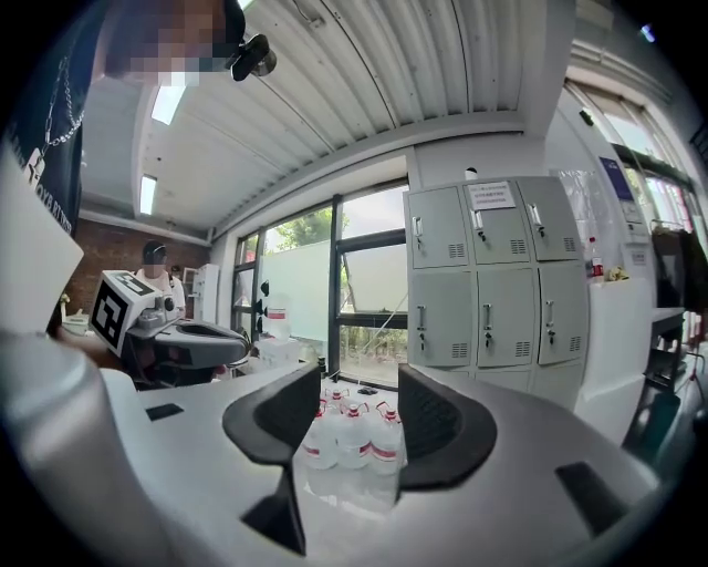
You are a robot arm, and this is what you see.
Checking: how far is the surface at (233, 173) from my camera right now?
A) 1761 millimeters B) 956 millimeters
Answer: A)
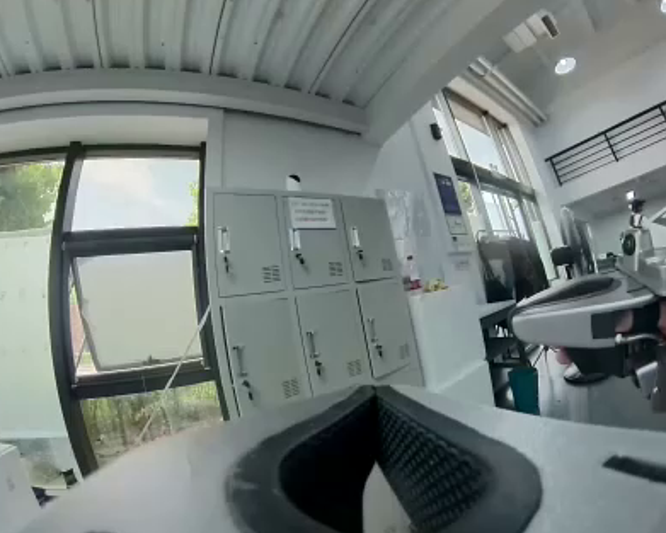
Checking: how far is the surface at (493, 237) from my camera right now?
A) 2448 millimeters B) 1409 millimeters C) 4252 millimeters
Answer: A)
